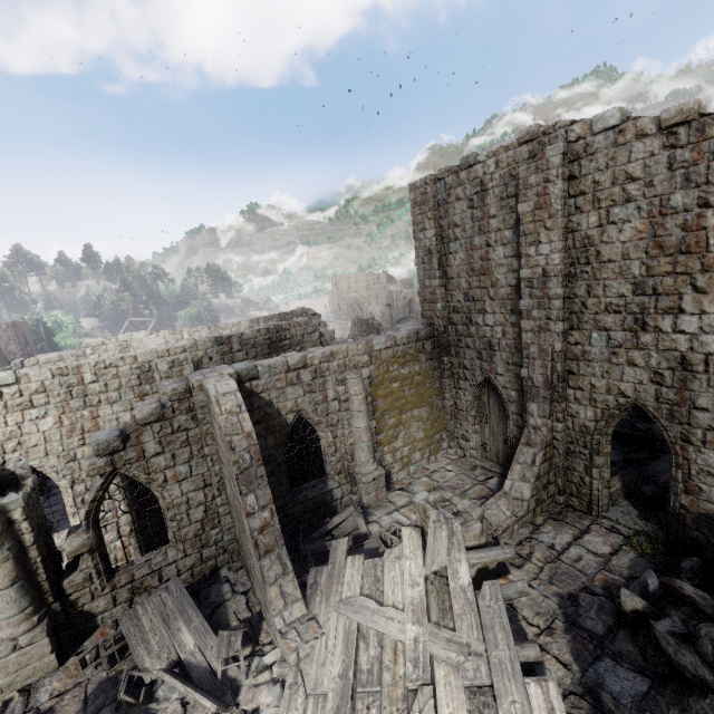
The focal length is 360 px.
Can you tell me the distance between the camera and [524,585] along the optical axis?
23.3 feet

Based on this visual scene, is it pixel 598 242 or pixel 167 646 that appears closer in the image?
pixel 167 646

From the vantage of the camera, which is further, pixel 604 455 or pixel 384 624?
pixel 604 455

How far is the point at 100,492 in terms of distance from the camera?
9367 millimetres

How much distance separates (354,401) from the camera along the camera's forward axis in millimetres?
12812

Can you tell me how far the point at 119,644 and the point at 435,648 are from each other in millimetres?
7431

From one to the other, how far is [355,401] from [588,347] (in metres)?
7.54

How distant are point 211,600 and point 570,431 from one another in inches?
474

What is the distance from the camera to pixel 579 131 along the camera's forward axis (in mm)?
9695

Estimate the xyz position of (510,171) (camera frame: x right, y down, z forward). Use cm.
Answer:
(495, -600, 1152)

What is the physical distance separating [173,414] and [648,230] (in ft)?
44.0

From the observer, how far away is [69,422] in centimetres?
1192

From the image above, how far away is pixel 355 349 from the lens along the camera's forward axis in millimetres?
13148

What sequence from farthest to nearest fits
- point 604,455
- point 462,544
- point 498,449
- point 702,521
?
point 498,449 > point 604,455 > point 702,521 > point 462,544

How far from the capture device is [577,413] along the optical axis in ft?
37.3

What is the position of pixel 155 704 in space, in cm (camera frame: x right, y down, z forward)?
(-424, 732, 752)

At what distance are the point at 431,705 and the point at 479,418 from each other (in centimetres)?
1067

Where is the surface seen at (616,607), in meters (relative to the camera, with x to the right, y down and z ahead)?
(5.98, 5.78, 8.23)

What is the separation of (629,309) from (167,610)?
14295mm

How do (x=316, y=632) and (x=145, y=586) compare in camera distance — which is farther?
(x=145, y=586)

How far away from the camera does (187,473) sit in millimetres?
10461

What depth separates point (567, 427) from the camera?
1174 centimetres

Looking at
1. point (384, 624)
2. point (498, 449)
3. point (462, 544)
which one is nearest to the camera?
point (384, 624)
